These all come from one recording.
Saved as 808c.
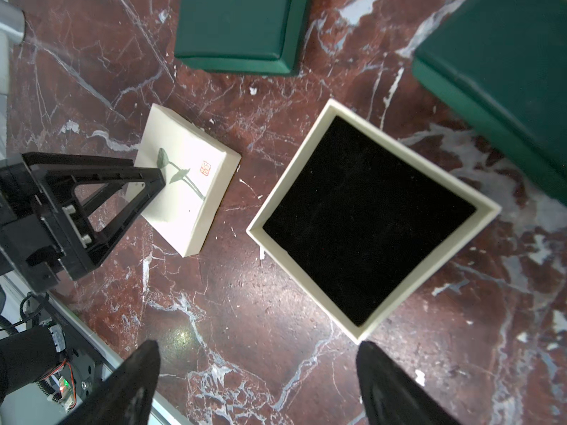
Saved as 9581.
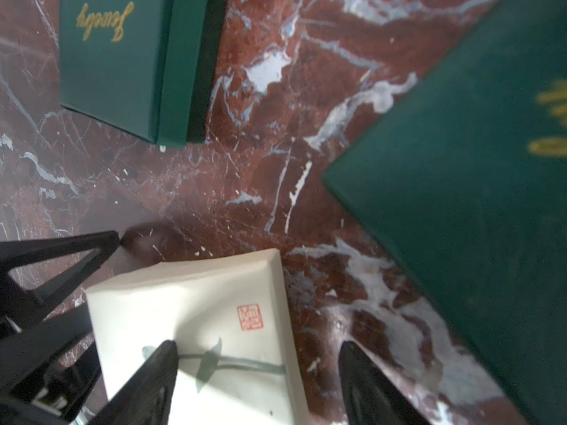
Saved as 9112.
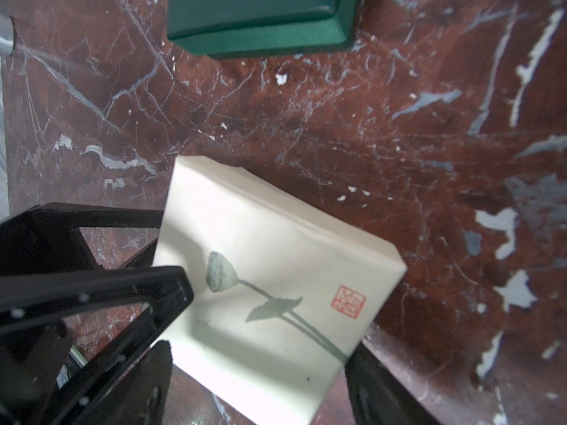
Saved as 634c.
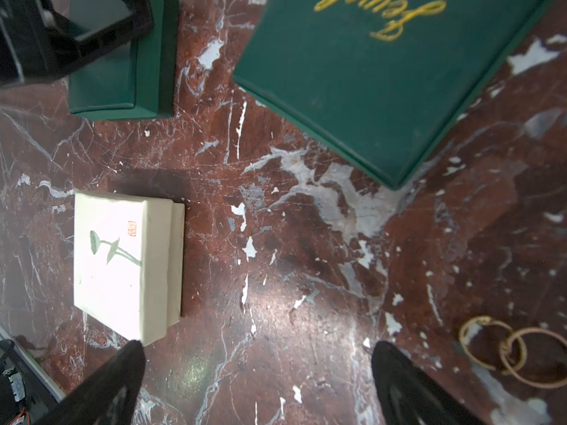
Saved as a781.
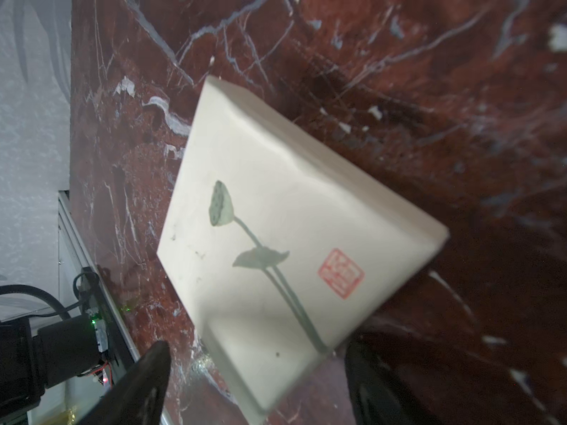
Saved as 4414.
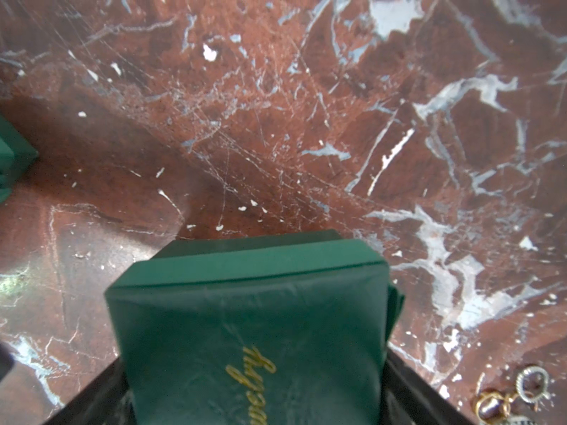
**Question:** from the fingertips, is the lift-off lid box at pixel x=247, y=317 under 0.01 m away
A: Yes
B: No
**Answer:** B: No

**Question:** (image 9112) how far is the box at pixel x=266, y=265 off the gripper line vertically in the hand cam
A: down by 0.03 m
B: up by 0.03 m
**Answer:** B: up by 0.03 m

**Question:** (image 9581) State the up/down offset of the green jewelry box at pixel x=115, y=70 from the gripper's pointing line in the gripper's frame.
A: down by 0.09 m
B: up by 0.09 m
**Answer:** B: up by 0.09 m

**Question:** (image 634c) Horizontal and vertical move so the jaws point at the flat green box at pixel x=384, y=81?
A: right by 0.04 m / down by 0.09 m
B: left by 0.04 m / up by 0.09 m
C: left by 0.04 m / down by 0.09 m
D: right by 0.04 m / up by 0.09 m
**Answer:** D: right by 0.04 m / up by 0.09 m

